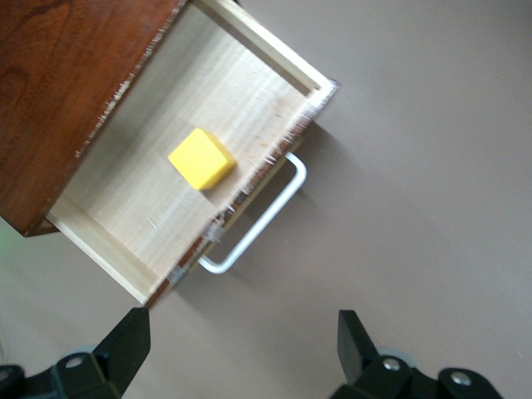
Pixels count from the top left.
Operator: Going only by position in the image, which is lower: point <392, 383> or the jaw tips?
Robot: Point <392, 383> is lower in the image.
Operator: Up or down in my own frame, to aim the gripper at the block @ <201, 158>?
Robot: To aim directly at the block @ <201, 158>, the end effector must shift, in its own frame, up.
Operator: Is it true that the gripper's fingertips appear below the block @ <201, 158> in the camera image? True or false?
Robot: True.
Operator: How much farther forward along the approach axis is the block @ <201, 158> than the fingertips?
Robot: The block @ <201, 158> lies ahead of the gripper tips, along the gripper axis, by 7.7 inches.
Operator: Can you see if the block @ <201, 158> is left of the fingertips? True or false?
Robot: True.
